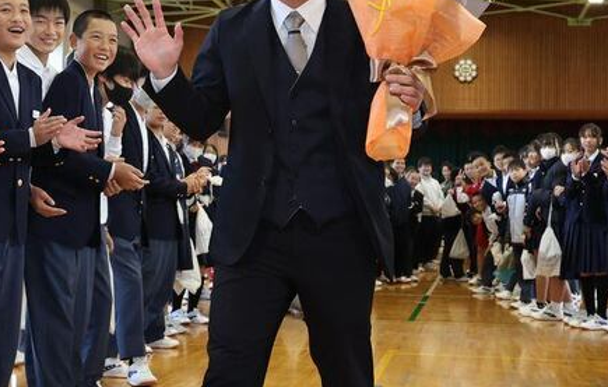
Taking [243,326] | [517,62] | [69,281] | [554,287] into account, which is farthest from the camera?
[517,62]

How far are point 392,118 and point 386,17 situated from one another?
23 cm

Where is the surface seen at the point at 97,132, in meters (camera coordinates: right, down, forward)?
(-0.77, -0.23, 3.65)

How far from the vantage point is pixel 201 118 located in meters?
2.45

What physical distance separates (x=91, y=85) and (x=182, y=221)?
2.48 meters

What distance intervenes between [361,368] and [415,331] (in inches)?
206

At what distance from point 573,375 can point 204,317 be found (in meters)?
3.53

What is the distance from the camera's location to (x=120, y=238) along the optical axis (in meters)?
4.88

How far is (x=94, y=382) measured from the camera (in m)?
4.32

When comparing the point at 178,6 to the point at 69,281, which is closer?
the point at 69,281

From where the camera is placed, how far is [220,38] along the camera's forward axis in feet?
8.20

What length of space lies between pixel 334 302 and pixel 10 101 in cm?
161

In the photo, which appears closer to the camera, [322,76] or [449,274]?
[322,76]

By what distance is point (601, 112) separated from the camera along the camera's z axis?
2185cm

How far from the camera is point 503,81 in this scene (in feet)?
73.4

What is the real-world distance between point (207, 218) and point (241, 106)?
5779 mm

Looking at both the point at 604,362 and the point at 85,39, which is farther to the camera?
the point at 604,362

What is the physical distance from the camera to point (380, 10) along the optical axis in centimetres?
221

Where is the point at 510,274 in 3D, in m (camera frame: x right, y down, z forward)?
(2.47, 0.97, 11.50)

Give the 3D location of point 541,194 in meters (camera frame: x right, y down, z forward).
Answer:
(2.23, 0.01, 9.06)

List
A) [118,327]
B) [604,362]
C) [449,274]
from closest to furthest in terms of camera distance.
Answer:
1. [118,327]
2. [604,362]
3. [449,274]

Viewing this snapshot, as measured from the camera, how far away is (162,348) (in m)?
6.31

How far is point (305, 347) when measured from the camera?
21.6 ft
